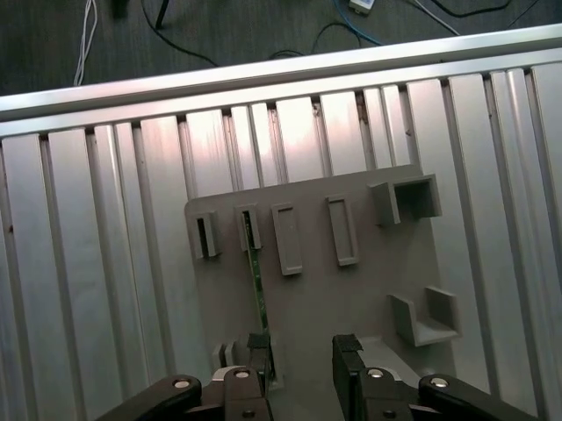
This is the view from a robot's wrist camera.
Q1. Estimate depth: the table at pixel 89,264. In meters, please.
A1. 0.296 m

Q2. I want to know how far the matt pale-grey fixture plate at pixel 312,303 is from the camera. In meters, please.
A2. 0.294 m

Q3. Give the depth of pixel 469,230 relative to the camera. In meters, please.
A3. 0.310 m

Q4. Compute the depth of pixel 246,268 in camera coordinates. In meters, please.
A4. 0.293 m

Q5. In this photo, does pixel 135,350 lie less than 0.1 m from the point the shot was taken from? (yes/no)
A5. No

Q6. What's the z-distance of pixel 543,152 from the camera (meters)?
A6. 0.316 m

